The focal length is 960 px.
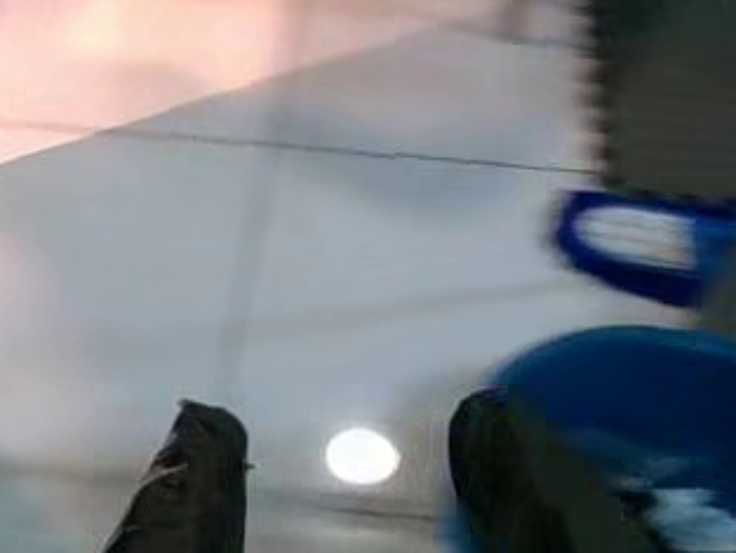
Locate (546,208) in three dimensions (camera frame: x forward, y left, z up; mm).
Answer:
(1138, -204, 75)

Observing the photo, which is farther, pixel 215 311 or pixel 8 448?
pixel 215 311

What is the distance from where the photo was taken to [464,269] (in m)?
1.059

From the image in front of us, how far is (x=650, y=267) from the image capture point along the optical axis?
107.1 cm

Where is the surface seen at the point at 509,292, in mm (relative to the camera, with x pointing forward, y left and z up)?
(1043, -149, -21)

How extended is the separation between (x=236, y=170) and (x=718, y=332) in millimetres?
571

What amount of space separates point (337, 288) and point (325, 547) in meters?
0.300

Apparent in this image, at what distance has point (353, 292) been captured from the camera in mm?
1021

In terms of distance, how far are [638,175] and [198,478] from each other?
114.6 centimetres

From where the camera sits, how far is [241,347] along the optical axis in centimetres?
95.8

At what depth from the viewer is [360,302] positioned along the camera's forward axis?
1014mm

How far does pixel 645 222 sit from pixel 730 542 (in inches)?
19.23

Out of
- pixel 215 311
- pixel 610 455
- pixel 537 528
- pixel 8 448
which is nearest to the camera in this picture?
pixel 537 528

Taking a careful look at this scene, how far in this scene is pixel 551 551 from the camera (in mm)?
80

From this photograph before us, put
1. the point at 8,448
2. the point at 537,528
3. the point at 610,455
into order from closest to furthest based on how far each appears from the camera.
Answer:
the point at 537,528
the point at 610,455
the point at 8,448

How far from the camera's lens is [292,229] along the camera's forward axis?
107.8 centimetres

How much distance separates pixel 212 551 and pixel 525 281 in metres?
0.997

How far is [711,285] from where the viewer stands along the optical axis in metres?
0.852

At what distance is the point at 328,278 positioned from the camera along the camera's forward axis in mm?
1033

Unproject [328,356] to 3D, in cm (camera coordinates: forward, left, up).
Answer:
(96.1, 4.1, -8.3)

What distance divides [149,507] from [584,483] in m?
0.038

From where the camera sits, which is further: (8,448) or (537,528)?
(8,448)
